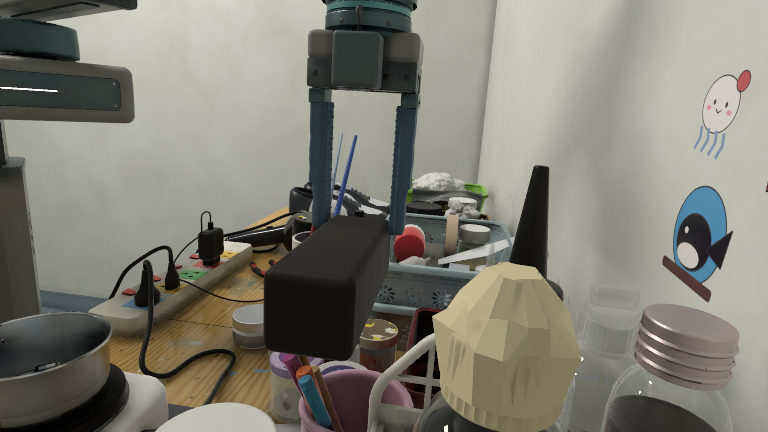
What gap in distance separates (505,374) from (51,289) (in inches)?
107.14

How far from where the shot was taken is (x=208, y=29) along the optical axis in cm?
180.1

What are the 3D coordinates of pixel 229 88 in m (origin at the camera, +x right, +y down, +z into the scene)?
(-0.641, -0.529, 1.841)

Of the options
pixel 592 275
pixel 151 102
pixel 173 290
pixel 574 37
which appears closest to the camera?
pixel 592 275

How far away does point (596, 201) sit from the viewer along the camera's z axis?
1.125 ft

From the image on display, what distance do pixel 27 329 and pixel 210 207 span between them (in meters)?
1.67

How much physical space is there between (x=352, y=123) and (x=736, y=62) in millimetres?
1660

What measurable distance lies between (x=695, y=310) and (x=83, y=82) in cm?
80.9

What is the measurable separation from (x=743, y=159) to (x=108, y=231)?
7.822ft

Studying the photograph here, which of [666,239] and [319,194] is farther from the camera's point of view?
[319,194]

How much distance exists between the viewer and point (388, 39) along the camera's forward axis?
1.015 ft

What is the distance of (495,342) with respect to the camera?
8.1 cm

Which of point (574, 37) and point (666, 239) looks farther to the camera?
point (574, 37)

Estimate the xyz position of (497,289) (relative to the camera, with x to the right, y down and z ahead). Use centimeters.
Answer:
(2.2, 1.4, 8.5)

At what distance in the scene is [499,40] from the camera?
4.471 ft

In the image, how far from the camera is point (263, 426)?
0.29 meters

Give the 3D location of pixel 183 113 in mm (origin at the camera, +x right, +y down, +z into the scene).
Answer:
(-857, -438, 1895)

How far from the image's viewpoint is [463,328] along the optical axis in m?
0.09

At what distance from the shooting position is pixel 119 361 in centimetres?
52.0

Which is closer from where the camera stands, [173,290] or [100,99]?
[173,290]

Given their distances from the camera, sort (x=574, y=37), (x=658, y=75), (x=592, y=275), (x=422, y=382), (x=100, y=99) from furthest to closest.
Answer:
(x=100, y=99) → (x=574, y=37) → (x=592, y=275) → (x=658, y=75) → (x=422, y=382)

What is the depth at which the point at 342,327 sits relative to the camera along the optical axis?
0.778 feet
